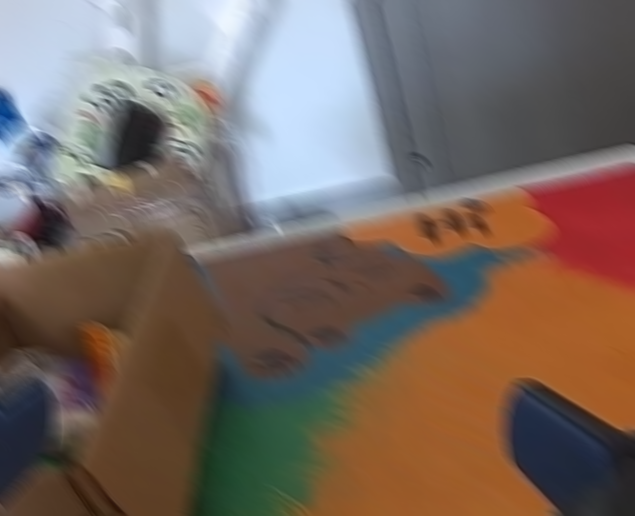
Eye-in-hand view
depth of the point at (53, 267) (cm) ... 44
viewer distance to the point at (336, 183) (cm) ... 208
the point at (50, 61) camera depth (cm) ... 190
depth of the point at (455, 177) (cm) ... 206
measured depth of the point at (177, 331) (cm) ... 38
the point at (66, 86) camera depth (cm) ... 165
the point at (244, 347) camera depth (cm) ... 48
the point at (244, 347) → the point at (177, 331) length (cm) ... 10
